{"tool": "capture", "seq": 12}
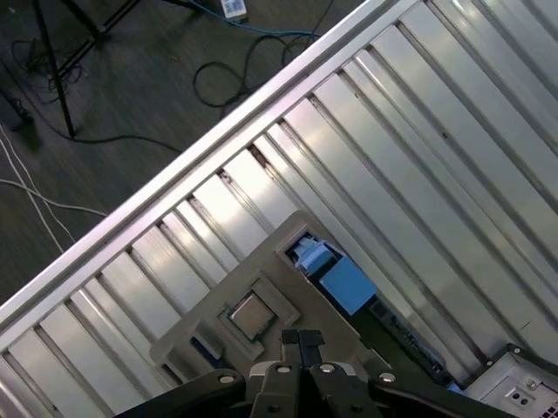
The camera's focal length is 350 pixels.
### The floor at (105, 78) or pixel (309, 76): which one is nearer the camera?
Pixel (309, 76) is closer.

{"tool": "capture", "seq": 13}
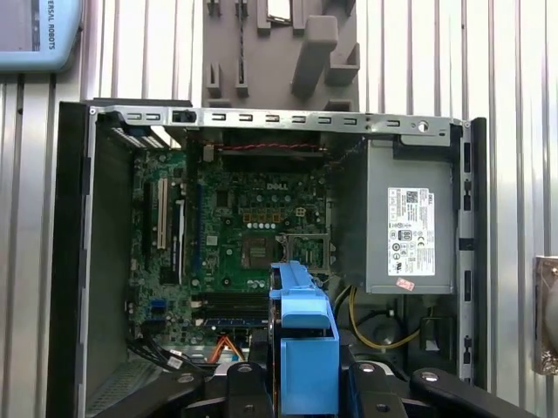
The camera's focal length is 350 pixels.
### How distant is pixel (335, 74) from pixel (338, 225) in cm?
Close to 19.2 centimetres.

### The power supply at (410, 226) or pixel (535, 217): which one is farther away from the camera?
It's pixel (535, 217).

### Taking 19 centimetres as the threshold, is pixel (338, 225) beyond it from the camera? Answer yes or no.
yes

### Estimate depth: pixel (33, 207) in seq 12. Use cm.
118.5 centimetres, roughly.

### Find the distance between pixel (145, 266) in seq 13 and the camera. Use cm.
41.7 centimetres.

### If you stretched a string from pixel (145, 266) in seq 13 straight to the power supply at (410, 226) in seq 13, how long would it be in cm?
Somewhere around 30.2 centimetres.

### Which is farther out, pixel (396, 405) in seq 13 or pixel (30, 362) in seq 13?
Pixel (30, 362) in seq 13 is deeper.

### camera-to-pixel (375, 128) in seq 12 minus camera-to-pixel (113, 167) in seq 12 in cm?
-83.7 centimetres, approximately.

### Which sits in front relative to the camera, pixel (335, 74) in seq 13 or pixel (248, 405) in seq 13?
Pixel (248, 405) in seq 13 sits closer.

